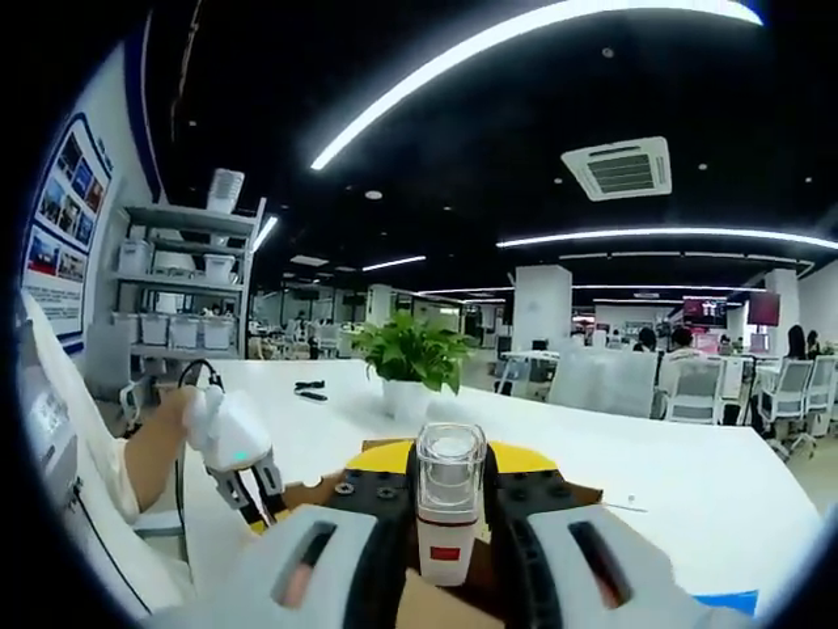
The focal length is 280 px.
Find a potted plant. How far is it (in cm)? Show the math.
Pixel: (414, 357)
Opposite edges: (382, 377), (463, 337)
Apparent size = √((463 - 382)² + (377 - 337)²) = 90 px
Physical size ≈ 27.2 cm
Depth = focal length · physical size / apparent size = 280 · 27.2 / 90 = 84.6 cm
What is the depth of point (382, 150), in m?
2.334
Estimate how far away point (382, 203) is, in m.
3.448
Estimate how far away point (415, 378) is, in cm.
79.4
